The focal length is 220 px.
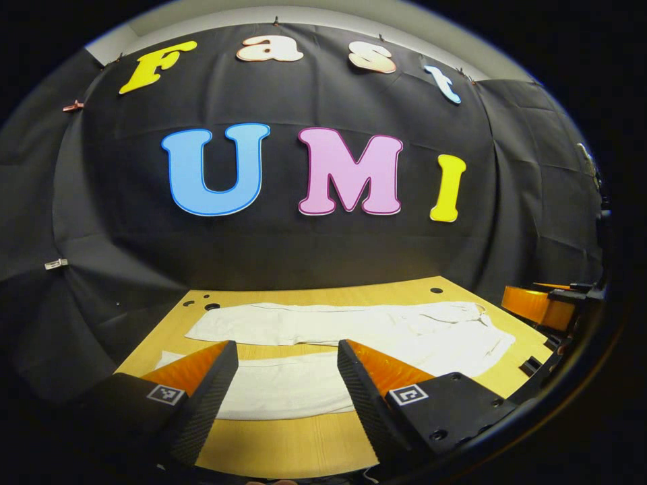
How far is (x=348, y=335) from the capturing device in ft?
1.66

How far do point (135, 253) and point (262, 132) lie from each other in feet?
2.08

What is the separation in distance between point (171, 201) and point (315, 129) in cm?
49.5

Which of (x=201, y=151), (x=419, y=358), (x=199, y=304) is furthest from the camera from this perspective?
(x=199, y=304)

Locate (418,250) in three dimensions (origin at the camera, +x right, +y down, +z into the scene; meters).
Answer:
(0.376, 0.032, 0.795)

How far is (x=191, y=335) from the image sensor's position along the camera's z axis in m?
0.44

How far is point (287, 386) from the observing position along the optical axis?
1.049ft

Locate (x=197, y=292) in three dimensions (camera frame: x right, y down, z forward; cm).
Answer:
(-46.3, 21.5, 68.5)

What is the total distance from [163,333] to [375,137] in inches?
35.93

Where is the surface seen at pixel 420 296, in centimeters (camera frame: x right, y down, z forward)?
(36.5, 21.8, 72.2)

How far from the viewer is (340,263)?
74.0 cm

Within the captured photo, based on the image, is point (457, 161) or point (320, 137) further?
point (457, 161)

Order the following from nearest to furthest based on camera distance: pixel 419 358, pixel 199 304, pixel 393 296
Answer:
pixel 419 358 < pixel 199 304 < pixel 393 296

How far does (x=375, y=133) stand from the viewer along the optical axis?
595mm

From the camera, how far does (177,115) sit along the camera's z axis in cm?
42.5

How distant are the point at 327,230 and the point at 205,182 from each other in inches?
15.99

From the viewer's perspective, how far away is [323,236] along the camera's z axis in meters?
0.68

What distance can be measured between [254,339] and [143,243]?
518 mm

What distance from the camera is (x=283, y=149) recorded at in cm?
55.4

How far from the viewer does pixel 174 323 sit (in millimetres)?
476

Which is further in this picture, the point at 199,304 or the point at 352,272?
the point at 352,272

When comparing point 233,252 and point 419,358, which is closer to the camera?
point 419,358

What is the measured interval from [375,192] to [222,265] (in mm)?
570
